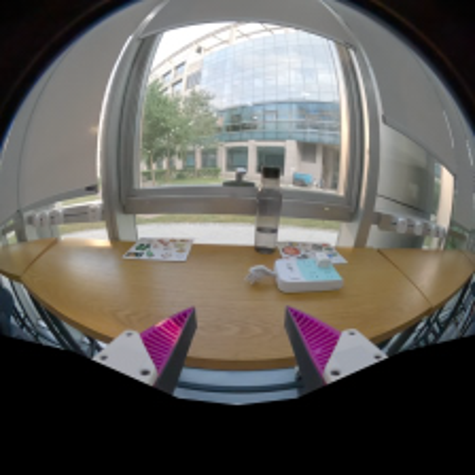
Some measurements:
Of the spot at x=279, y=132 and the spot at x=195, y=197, the spot at x=195, y=197 is lower.
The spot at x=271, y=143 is 336 millimeters above the table.
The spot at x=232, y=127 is 392 millimeters above the table.
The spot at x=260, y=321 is 0 millimeters above the table.
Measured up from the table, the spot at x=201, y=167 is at 239 millimeters.
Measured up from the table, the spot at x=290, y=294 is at 0 millimeters.
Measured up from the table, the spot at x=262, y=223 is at 94 millimeters.
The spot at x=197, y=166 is 246 millimeters above the table.
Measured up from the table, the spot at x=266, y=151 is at 306 millimeters.
